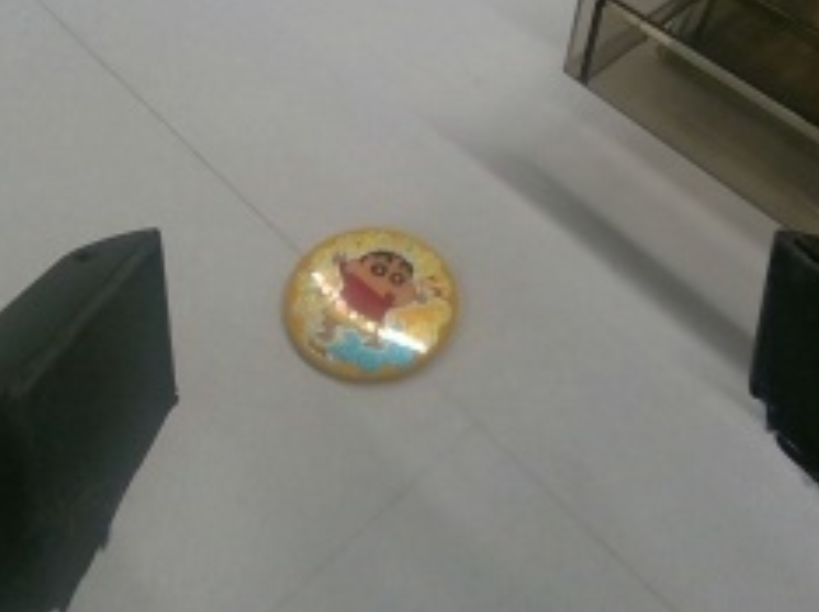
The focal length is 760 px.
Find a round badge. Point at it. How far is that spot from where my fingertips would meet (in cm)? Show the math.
Where the fingertips would meet: at (454, 274), depth: about 11.2 cm
Round badge: at (372, 292), depth: about 19.3 cm
Forward = object depth - fingertip depth = 19.3 - 11.2 = 8.1 cm
Right of the fingertips: about -1.4 cm
Down from the fingertips: about 0.9 cm
Distance = sqrt(forward^2 + right^2 + down^2) = sqrt(8.1^2 + (-1.4)^2 + 0.9^2) = 8.3 cm
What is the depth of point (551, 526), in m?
0.167
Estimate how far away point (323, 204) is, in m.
0.218
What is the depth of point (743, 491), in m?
0.173
